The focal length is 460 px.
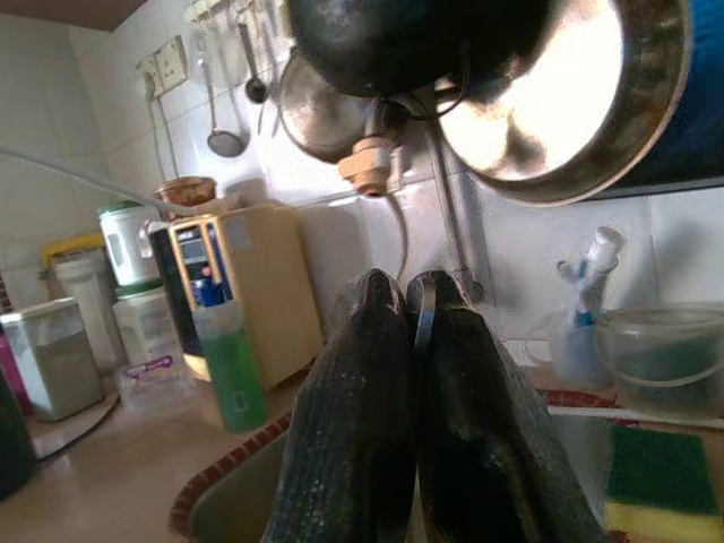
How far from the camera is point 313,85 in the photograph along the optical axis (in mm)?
550

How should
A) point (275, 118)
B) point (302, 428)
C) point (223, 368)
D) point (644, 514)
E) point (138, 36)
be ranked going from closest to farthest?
1. point (302, 428)
2. point (644, 514)
3. point (223, 368)
4. point (275, 118)
5. point (138, 36)

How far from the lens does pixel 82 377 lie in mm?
813

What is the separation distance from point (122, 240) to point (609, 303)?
30.95 inches

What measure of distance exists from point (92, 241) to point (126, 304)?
23.9cm

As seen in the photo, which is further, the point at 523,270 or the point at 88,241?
the point at 88,241

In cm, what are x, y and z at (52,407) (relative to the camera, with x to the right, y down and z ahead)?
(-51.9, 23.6, 76.7)

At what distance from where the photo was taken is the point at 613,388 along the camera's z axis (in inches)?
19.47

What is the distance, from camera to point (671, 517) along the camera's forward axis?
29.8 cm

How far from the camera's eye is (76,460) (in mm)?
615

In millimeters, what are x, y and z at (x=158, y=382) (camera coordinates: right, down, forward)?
(-338, 193, 763)

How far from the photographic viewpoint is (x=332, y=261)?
2.511ft

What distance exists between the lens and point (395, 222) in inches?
26.52

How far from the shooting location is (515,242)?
0.575 m

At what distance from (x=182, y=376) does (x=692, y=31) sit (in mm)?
806

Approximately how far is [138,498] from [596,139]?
1.932 ft

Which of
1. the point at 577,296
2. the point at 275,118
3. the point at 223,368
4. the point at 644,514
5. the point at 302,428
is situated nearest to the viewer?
the point at 302,428

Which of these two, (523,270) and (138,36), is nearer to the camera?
(523,270)

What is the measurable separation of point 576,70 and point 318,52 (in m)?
0.253

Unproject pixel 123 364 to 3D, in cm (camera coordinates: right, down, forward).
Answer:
(-51.4, 21.1, 99.0)

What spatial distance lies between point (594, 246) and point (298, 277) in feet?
1.464

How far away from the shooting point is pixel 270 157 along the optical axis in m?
0.792

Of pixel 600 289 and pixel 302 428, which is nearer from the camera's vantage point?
pixel 302 428
